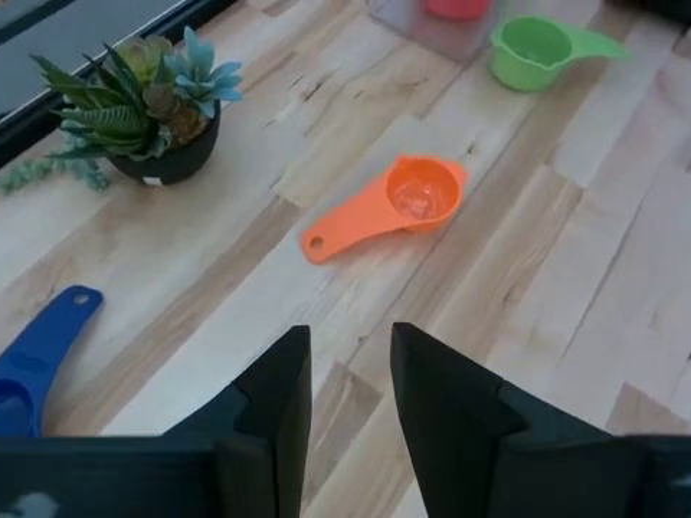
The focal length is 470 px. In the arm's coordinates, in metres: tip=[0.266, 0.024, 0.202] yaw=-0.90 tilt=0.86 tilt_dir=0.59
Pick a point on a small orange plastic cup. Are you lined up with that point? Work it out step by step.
Small orange plastic cup: pixel (409, 200)
Going straight down, the gripper lands at: (295, 456)
Offset right in the picture ≈ 0.091 m
Offset up in the picture ≈ 0.195 m
Picture right, in the arm's axes = (cos(yaw), sin(yaw)) = (cos(-0.90), sin(-0.90)) = (0.622, -0.783)
Picture up, in the arm's axes = (-sin(yaw), cos(yaw)) = (0.783, 0.622)
Move = offset right * picture right + offset up * picture up = 0.091 * (0.622, -0.783) + 0.195 * (0.783, 0.622) = (0.209, 0.050) m
New position = tip + move = (0.266, 0.024) + (0.209, 0.050) = (0.475, 0.074) m
Length of the move = sqrt(0.209^2 + 0.050^2) = 0.215 m
Lined up (within 0.02 m)? 0.215 >= 0.02, so no
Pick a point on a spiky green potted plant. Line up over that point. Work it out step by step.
Spiky green potted plant: pixel (140, 115)
Going straight down, the gripper lands at: (295, 456)
Offset right in the picture ≈ -0.112 m
Offset up in the picture ≈ 0.202 m
Picture right, in the arm's axes = (cos(yaw), sin(yaw)) = (cos(-0.90), sin(-0.90)) = (0.622, -0.783)
Picture up, in the arm's axes = (-sin(yaw), cos(yaw)) = (0.783, 0.622)
Move = offset right * picture right + offset up * picture up = -0.112 * (0.622, -0.783) + 0.202 * (0.783, 0.622) = (0.089, 0.213) m
New position = tip + move = (0.266, 0.024) + (0.089, 0.213) = (0.355, 0.237) m
Length of the move = sqrt(0.089^2 + 0.213^2) = 0.231 m
Lined up already (within 0.02 m)? 0.231 >= 0.02, so no
